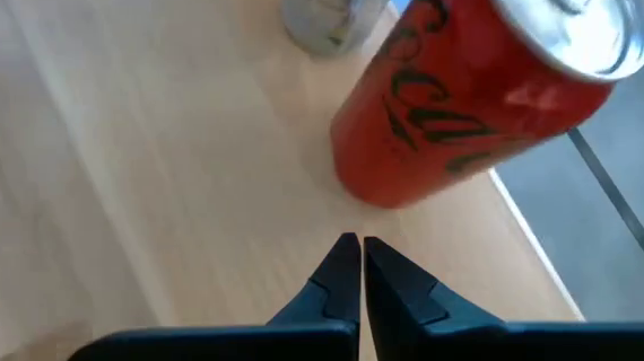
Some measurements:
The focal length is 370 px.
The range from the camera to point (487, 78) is 10 centimeters.
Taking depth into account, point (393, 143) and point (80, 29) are 17 centimeters apart.
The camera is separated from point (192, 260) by 18 centimeters.
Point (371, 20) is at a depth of 20 centimeters.
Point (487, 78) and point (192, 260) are 15 centimeters apart.
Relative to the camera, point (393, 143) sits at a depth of 15 centimeters.
